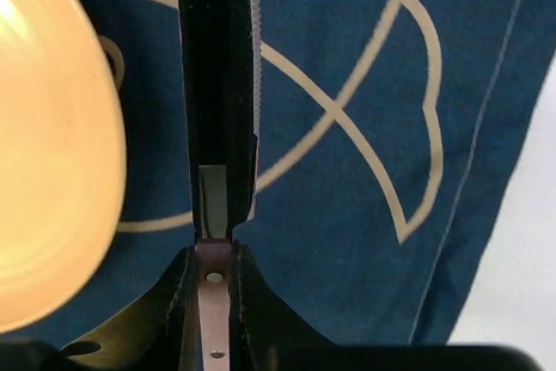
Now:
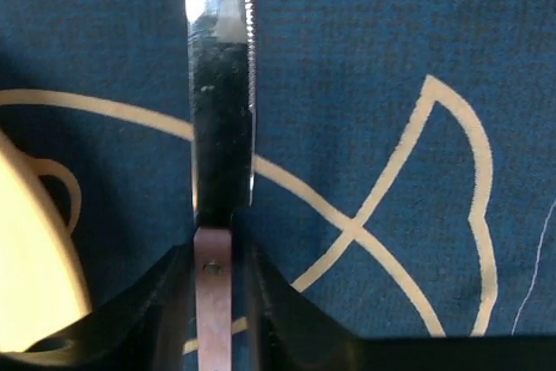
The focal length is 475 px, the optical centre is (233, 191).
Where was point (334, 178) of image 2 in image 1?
[322, 64]
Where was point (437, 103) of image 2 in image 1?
[401, 5]
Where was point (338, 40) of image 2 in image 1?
out of view
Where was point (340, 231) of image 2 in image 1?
[324, 111]
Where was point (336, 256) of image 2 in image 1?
[320, 134]
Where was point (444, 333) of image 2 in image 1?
[401, 207]
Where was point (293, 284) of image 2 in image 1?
[285, 156]
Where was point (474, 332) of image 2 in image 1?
[425, 207]
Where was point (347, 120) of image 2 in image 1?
[335, 16]
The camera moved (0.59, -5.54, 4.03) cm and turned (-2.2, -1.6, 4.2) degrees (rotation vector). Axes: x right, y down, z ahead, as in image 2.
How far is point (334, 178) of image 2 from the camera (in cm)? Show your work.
Same point in image 1: (322, 64)
Lens distortion: small
Corrected for the turn = (322, 64) rotated by (2.2, 1.6, -4.2) degrees = (326, 37)
Disparity in y = 37 - 178 = -141 px
Pixels from centre = 37 - 191 = -154 px
Depth = (focal length * move down - pixels from centre * move ahead) / disparity = (475 * (-5.54) - (-154) * 4.03) / (-141) = (-2631.5 - (-620.62)) / (-141) = -2010.88 / (-141) = 14.3 cm
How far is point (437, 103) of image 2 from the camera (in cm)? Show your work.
Same point in image 1: (401, 5)
Lens distortion: small
Corrected for the turn = (401, 5) rotated by (2.2, 1.6, -4.2) degrees = (404, -31)
Disparity in y = -31 - 103 = -134 px
Pixels from centre = -31 - 191 = -222 px
Depth = (focal length * move down - pixels from centre * move ahead) / disparity = (475 * (-5.54) - (-222) * 4.03) / (-134) = (-2631.5 - (-894.66)) / (-134) = -1736.84 / (-134) = 13.0 cm
